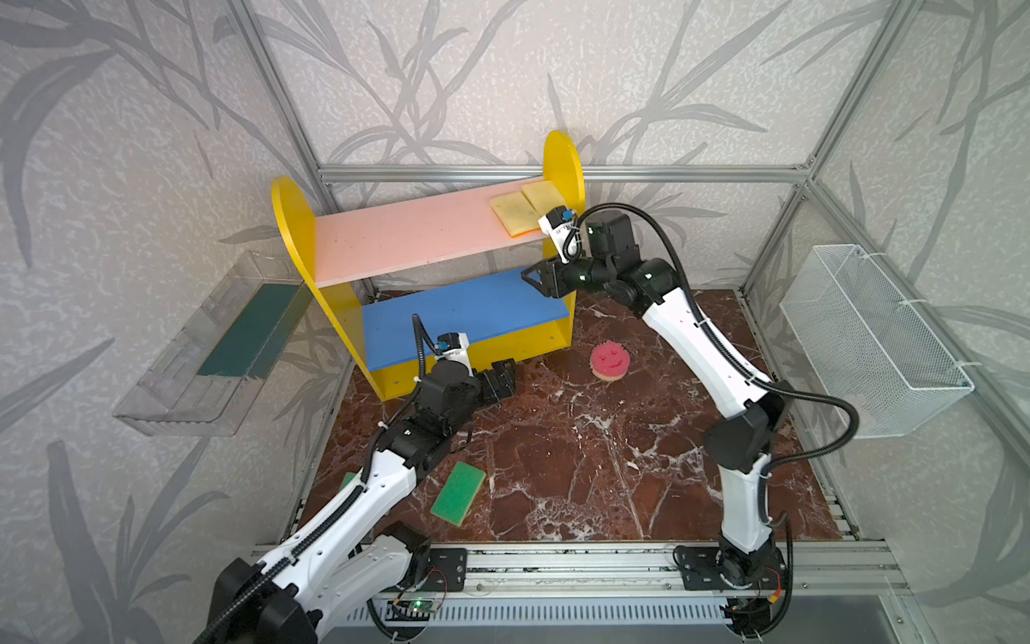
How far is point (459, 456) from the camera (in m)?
0.90
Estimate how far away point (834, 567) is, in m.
0.77
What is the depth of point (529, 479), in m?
0.87
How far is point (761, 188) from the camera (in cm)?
102.8
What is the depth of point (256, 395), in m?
0.62
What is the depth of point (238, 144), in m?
0.74
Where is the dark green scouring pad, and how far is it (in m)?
(265, 330), 0.652 m
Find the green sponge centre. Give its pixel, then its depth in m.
(452, 503), 0.819 m
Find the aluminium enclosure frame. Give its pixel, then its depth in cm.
(385, 174), 95.4 cm
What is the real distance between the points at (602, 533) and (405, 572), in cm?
37.9
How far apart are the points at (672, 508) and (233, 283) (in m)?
0.97
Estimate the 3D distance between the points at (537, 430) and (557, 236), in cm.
48.6
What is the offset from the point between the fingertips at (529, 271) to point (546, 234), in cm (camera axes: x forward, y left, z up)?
-7.9, -3.2, 5.4
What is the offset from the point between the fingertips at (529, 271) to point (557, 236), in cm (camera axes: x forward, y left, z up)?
-8.5, -5.0, 5.0
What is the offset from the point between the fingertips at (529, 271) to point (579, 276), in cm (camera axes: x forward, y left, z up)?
-10.0, -8.7, -2.0
